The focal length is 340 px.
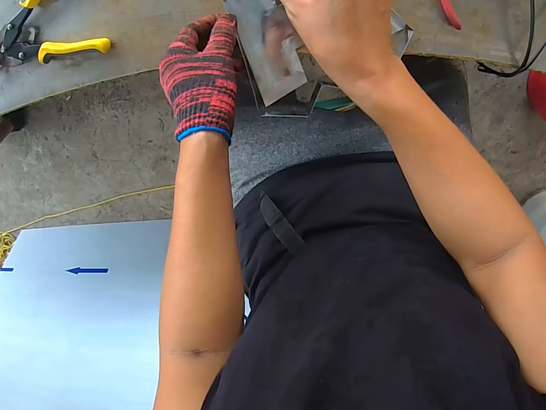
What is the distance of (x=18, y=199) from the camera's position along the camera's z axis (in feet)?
4.467

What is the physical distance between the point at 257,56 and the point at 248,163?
16.2 cm

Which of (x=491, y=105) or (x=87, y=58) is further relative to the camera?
(x=491, y=105)

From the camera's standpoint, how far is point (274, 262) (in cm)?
43.9

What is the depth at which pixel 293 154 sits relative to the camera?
482 millimetres

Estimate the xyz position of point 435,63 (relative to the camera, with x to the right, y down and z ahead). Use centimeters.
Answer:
(26.4, -23.4, 47.7)

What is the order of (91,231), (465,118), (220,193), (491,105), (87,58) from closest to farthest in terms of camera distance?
(220,193) → (87,58) → (465,118) → (491,105) → (91,231)

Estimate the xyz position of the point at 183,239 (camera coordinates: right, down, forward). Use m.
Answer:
(-0.086, 0.033, 0.317)

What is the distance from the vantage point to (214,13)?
0.340 metres

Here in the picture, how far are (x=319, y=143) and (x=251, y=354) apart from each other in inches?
12.47

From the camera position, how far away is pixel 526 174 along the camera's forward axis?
1273mm

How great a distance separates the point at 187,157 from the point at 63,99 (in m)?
1.166

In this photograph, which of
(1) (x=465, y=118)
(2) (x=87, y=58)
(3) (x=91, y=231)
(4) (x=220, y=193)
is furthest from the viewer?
(3) (x=91, y=231)

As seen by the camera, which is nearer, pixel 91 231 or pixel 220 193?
pixel 220 193

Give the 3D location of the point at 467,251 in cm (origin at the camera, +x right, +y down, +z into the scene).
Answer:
(19.1, 4.3, 29.2)

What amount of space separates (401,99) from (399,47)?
0.153 meters

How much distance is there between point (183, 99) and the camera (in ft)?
0.978

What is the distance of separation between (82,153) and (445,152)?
1.384 meters

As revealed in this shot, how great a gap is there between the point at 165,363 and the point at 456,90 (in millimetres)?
555

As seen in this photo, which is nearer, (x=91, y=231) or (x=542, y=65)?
(x=542, y=65)

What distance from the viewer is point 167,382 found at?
0.922 feet

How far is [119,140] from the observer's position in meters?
1.224

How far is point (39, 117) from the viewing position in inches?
45.73
